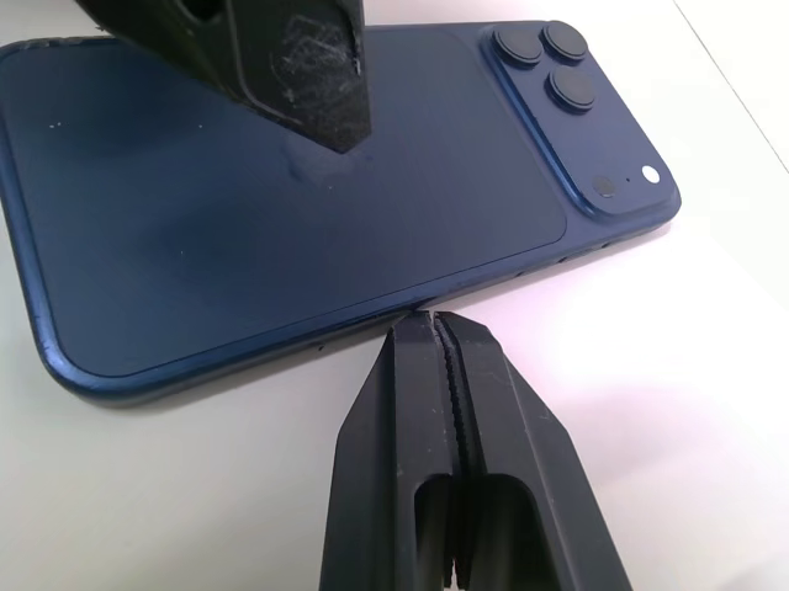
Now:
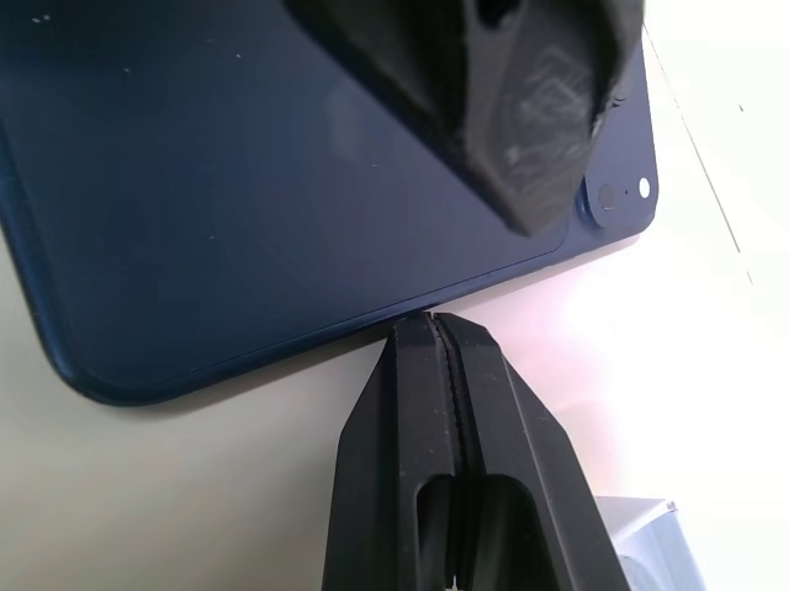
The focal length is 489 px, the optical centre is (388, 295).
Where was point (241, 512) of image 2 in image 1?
out of view
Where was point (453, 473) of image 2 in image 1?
on the gripper
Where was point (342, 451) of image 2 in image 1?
on the gripper
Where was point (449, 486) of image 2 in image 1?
on the gripper
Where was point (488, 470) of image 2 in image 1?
on the gripper
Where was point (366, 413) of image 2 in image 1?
on the gripper
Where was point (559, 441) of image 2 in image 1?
on the gripper
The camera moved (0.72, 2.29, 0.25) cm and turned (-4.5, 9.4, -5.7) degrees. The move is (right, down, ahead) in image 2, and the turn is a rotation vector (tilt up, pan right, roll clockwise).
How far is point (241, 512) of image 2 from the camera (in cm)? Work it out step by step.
Same point in image 1: out of view, so can't triangulate
Depth by eye ≈ 8.4 cm
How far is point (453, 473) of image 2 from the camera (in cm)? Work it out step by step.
Same point in image 1: it moves with the camera, so can't triangulate
Depth by eye ≈ 5.6 cm
